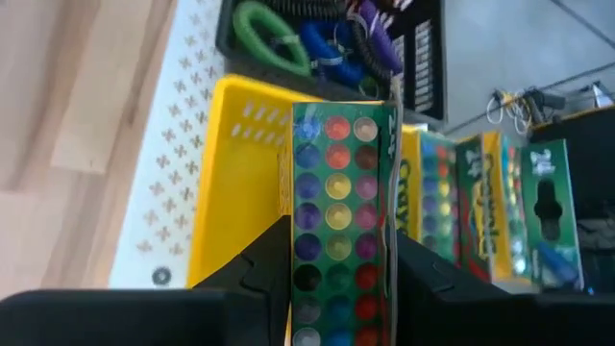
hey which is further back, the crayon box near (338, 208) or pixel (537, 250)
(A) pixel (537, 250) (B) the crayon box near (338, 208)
A
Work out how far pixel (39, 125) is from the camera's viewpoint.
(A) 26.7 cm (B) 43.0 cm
A
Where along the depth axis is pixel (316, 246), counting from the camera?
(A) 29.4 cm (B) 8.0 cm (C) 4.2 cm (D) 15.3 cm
B
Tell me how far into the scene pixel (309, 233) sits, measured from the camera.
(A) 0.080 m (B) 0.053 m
A
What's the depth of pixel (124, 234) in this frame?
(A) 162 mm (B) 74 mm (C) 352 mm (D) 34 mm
A
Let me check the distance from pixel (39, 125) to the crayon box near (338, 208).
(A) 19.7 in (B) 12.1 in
B
